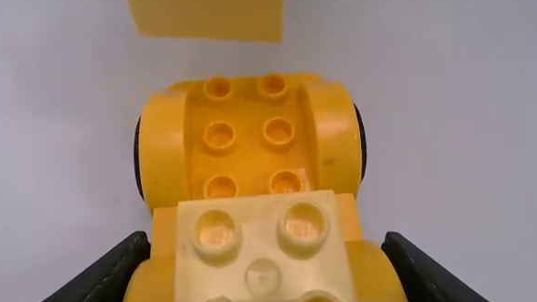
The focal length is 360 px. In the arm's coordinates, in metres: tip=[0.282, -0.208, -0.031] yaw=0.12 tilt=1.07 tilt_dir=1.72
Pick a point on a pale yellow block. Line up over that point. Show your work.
Pale yellow block: pixel (263, 276)
Where the gripper would land: (263, 253)
Error right in the picture ≈ 0.002 m
Error up in the picture ≈ -0.011 m
Picture right, in the arm's axes = (cos(yaw), sin(yaw)) = (cos(0.12), sin(0.12)) = (0.993, 0.120)
Picture up, in the arm's axes = (-sin(yaw), cos(yaw)) = (-0.120, 0.993)
Move = error right · picture right + error up · picture up = 0.002 · (0.993, 0.120) + (-0.011) · (-0.120, 0.993) = (0.003, -0.011) m
Goal = tip + move = (0.282, -0.208) + (0.003, -0.011) = (0.285, -0.219) m
Distance to move = √(0.003² + (-0.011)²) = 0.011 m
Lined up already (within 0.02 m)? 0.011 < 0.02, so yes
